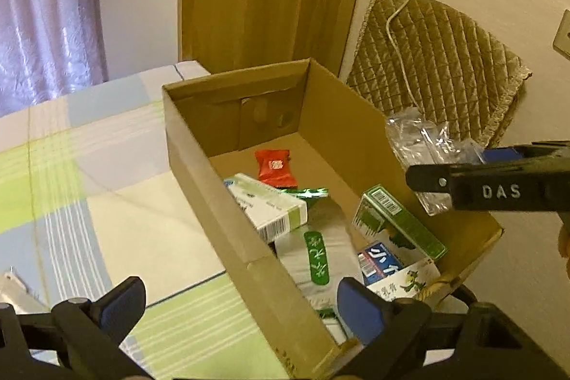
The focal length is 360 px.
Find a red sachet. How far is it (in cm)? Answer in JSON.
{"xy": [274, 165], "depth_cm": 47.4}
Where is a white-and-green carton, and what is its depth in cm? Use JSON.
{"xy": [266, 203], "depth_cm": 36.7}
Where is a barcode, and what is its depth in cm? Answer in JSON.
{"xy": [384, 199], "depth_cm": 38.9}
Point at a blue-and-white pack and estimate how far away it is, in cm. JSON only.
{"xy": [382, 264], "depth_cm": 35.2}
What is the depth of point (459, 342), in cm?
6.8
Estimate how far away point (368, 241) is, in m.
0.413
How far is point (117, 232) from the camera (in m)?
0.404
